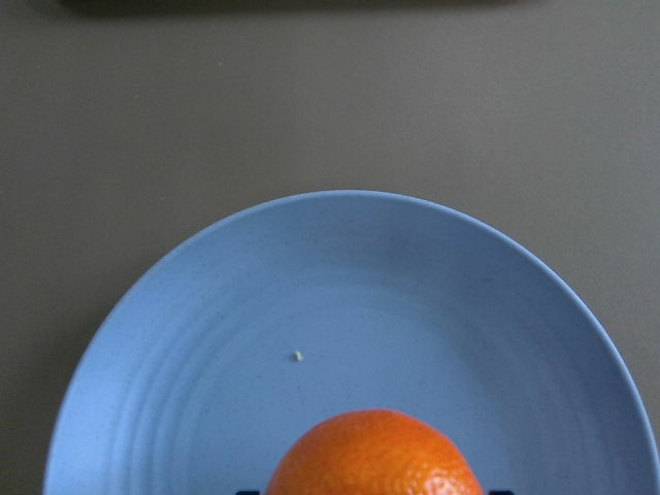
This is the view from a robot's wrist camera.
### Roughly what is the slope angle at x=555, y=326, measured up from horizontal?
Approx. 38°.

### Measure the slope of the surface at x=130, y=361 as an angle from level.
Approx. 39°.

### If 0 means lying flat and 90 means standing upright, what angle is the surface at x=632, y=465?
Approx. 48°.

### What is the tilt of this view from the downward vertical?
Approx. 13°.

